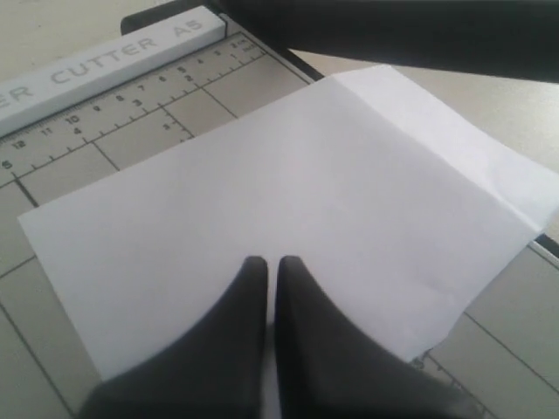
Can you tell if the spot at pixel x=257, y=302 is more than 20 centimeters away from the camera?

Nope

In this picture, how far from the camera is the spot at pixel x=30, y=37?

~25.3 centimeters

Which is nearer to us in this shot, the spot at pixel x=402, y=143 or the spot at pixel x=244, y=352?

The spot at pixel x=244, y=352

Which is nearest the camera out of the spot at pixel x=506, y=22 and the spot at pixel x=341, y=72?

The spot at pixel x=506, y=22

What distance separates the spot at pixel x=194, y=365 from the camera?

~6.3 centimeters

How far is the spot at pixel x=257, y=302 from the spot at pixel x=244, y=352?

~2.0 centimeters

